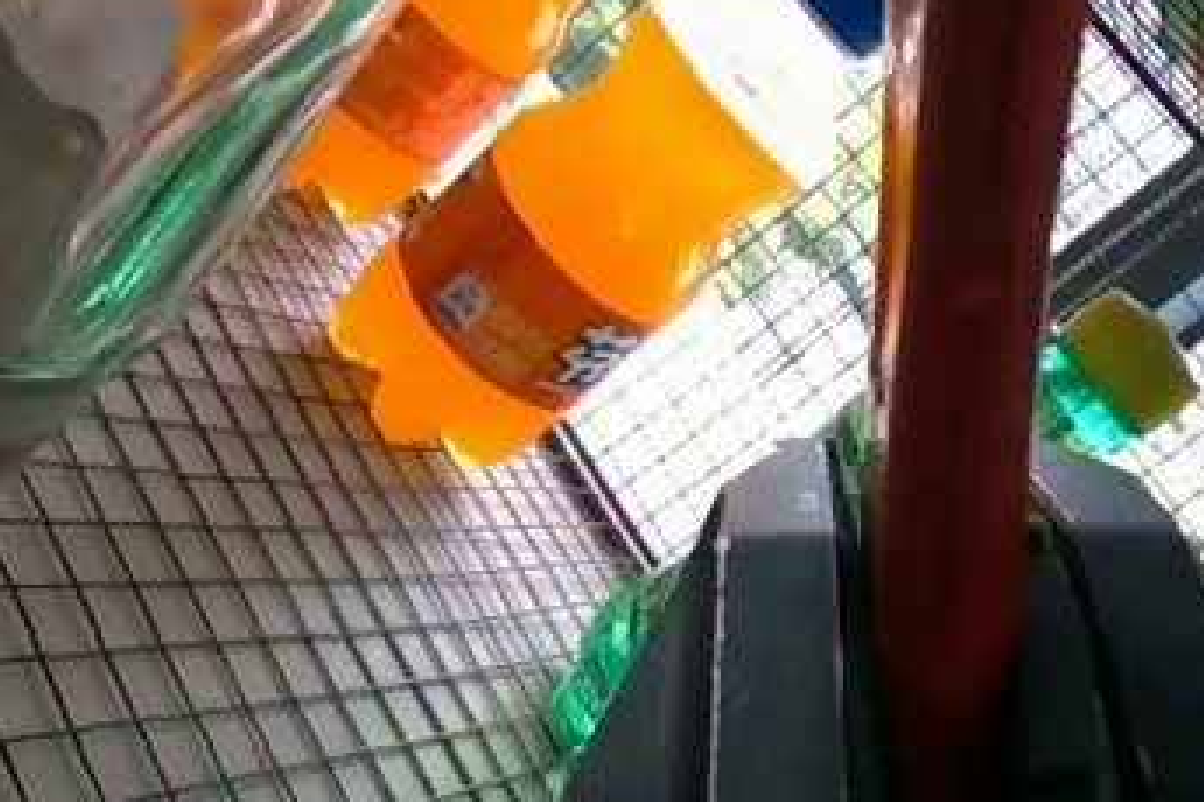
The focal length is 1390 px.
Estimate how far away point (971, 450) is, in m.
0.064
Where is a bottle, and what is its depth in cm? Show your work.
Pixel: (593, 215)
Endpoints: (538, 110), (701, 278)
Apparent size = √((701 − 538)² + (278 − 110)²) = 234 px
True size ≈ 5.6 cm
Depth = focal length × true size ÷ apparent size = 1390 × 5.6 ÷ 234 = 33.3 cm
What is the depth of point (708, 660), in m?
0.070
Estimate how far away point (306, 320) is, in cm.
34.9
